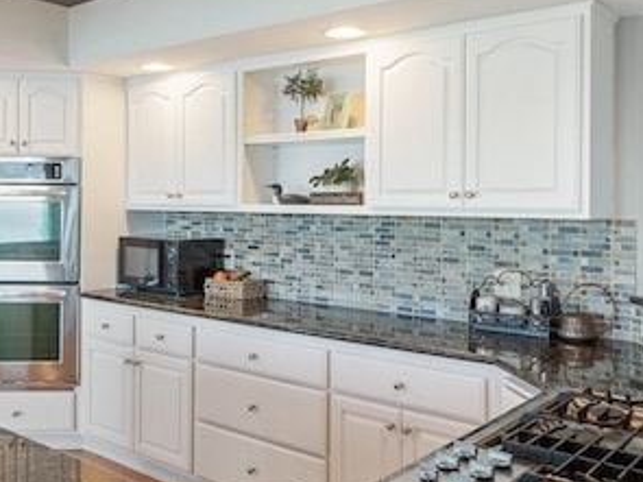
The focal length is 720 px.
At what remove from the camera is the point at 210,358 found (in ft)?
10.8

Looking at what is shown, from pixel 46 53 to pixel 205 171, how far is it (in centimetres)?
102

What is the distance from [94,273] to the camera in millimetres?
3918

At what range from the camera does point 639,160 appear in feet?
9.33

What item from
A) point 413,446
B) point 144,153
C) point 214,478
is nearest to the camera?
point 413,446

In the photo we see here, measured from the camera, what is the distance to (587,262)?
296 centimetres

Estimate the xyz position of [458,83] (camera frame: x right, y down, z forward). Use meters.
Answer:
(0.53, -0.62, 2.82)

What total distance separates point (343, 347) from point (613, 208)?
3.88ft

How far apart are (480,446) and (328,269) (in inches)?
84.2

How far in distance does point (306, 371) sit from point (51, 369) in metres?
1.62

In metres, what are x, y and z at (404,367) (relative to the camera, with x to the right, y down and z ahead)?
(0.30, 0.47, 2.73)

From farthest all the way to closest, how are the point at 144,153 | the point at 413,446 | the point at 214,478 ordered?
the point at 144,153
the point at 214,478
the point at 413,446

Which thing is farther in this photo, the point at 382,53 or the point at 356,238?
the point at 356,238

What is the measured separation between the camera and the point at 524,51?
2672mm

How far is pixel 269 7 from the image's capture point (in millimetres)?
2813

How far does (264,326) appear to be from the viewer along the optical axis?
312cm

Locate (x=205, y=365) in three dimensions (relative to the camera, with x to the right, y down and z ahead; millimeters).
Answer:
(-538, 567, 3312)

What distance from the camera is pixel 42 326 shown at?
3803mm

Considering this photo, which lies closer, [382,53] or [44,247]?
[382,53]

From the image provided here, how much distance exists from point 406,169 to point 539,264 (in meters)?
0.69

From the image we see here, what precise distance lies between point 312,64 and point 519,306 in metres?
1.47

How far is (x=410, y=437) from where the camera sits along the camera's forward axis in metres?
2.71

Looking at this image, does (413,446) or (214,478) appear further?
(214,478)
